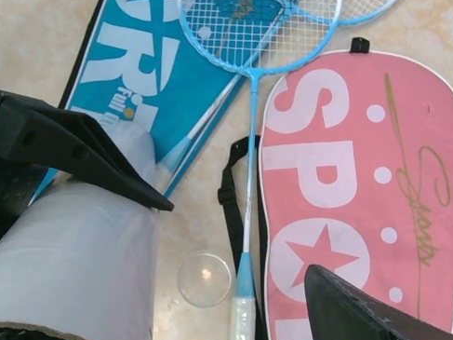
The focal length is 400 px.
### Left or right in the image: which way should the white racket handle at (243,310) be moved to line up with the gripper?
left

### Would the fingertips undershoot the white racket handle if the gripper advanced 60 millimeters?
yep

